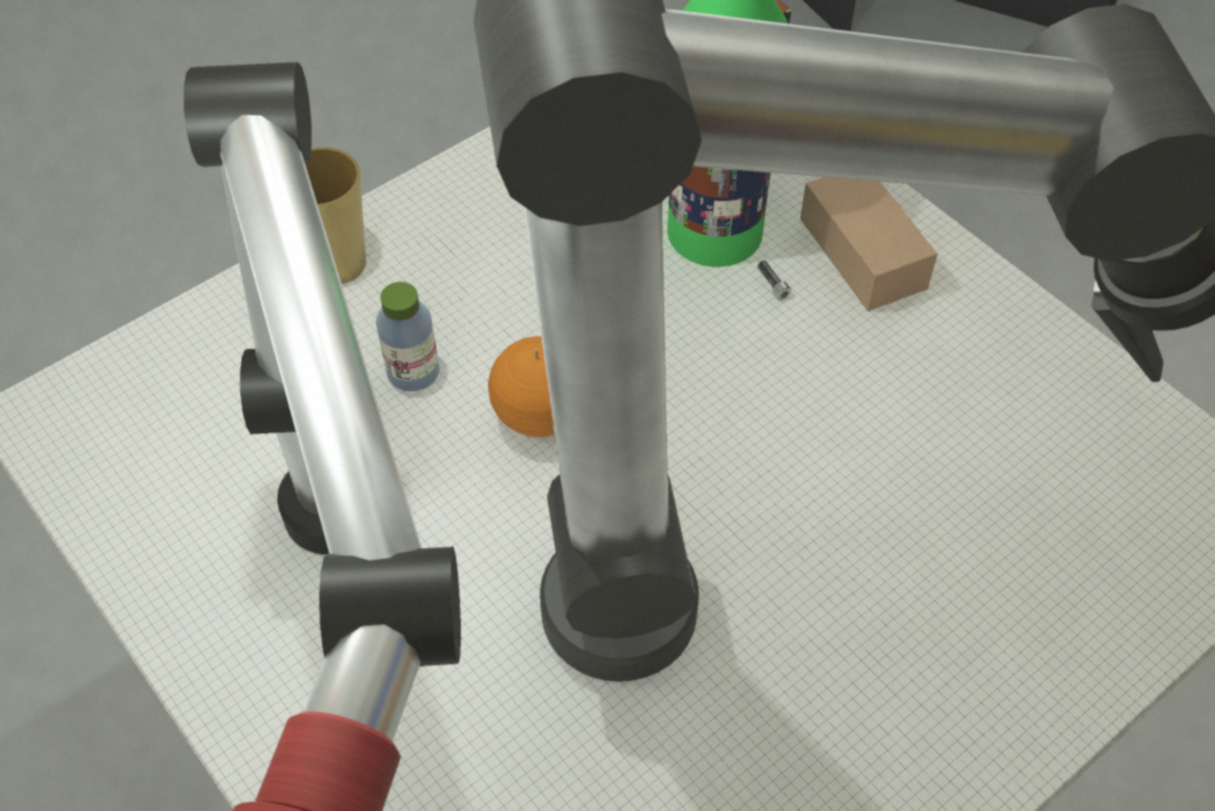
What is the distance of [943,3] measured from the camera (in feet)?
8.057

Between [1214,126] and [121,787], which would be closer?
[1214,126]

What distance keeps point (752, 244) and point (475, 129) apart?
3.652 ft

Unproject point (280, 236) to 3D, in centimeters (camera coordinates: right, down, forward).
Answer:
(-18.7, -9.7, 80.4)

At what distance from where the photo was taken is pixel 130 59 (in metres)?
2.376

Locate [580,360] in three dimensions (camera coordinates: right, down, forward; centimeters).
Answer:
(-1.5, -2.4, 75.5)

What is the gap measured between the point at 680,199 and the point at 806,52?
58.2 centimetres

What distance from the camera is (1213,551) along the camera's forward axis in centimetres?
109.1

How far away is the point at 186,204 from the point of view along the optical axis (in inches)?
85.70

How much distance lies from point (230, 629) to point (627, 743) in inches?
12.25

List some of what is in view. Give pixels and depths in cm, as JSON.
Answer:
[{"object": "box", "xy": [868, 239], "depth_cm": 121.8}]

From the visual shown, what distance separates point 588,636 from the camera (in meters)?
1.011

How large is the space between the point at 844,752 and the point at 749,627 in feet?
0.381

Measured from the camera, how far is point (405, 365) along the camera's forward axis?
1154 mm

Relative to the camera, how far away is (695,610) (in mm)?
1026

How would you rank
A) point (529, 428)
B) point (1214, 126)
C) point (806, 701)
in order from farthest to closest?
point (529, 428) → point (806, 701) → point (1214, 126)

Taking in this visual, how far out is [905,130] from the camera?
2.153 ft

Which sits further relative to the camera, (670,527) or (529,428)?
(529,428)
